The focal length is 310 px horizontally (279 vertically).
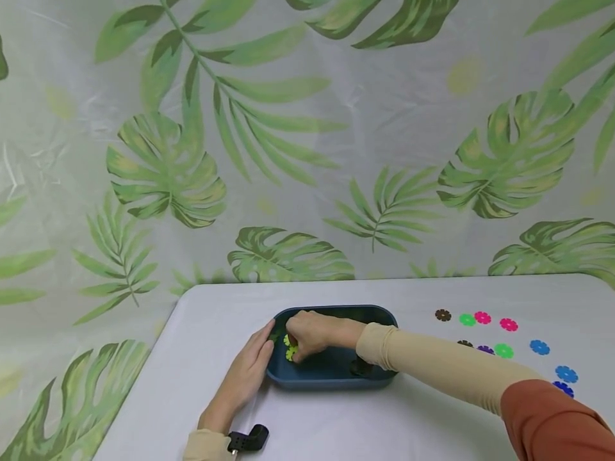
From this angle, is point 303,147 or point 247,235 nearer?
point 303,147

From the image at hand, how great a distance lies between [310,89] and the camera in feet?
1.547

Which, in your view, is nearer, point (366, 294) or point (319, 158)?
point (319, 158)

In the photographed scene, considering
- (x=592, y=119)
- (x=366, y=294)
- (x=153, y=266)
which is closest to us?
(x=592, y=119)

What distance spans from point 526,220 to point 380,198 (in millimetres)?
306

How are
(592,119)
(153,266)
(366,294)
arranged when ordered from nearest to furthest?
(592,119), (153,266), (366,294)

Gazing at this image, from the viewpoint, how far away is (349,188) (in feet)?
1.877

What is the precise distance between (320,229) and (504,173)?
36.7cm

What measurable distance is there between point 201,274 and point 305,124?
0.510 metres

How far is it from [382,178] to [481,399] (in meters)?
0.388

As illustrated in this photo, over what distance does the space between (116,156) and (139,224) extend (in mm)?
142

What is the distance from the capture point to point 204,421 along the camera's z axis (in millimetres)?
461

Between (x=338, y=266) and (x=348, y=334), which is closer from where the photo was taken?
(x=348, y=334)

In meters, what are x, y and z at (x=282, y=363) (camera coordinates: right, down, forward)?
(-0.046, 0.278, 0.585)

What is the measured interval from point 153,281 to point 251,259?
207 mm

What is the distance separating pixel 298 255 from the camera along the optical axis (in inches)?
27.99

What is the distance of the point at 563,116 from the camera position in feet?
1.495

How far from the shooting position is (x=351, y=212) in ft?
2.006

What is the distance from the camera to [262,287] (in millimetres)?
784

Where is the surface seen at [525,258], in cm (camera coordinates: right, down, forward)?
(49.7, 7.0, 67.6)

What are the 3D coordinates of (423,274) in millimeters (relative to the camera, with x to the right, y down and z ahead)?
(279, 117, 725)

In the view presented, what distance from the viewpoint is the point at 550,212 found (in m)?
0.579

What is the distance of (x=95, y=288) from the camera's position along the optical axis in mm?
498
